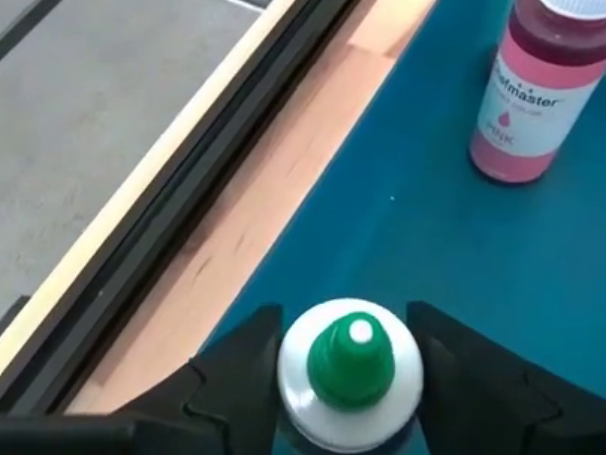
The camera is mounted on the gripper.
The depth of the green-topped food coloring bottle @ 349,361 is 0.08 m.
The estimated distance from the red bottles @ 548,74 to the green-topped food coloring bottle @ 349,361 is 0.13 m.
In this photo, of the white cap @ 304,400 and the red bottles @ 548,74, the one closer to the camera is the white cap.
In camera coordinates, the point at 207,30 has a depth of 1.39 m.
